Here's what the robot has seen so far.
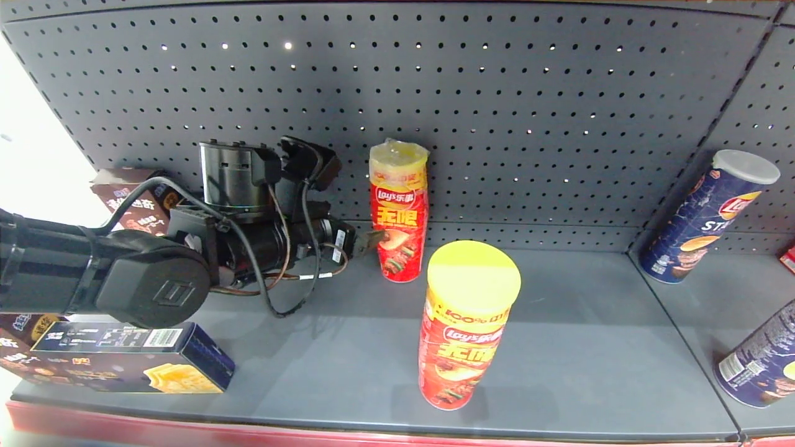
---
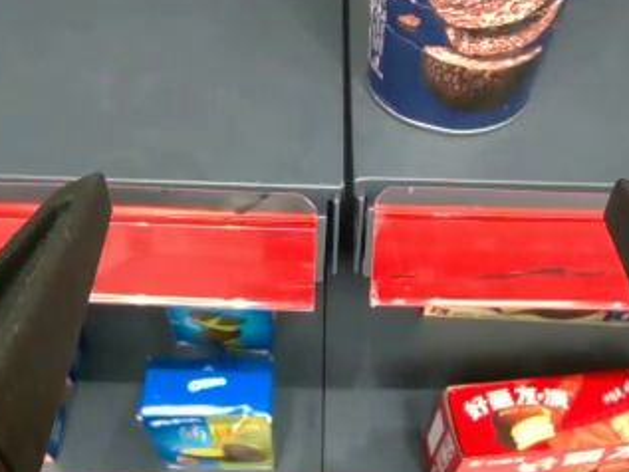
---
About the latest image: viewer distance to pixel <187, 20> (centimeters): 29
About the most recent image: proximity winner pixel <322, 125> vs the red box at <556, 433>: pixel <322, 125>
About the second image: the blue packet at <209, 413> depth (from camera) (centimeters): 48
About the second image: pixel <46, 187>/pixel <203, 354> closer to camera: pixel <46, 187>
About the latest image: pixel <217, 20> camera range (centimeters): 29
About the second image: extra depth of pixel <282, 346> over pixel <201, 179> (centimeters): 40
